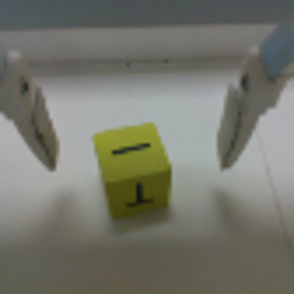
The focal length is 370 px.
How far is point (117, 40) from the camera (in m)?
0.280
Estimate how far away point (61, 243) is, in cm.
19.9
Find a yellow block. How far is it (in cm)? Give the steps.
Location: (134, 166)
Edges: (102, 176), (170, 161)
Size in the image = √((170 − 102)² + (176 − 161)²) = 70 px
Actual size ≈ 3.3 cm
Depth = focal length × actual size / size in the image = 370 × 3.3 / 70 = 17.4 cm
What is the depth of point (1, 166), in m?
0.230
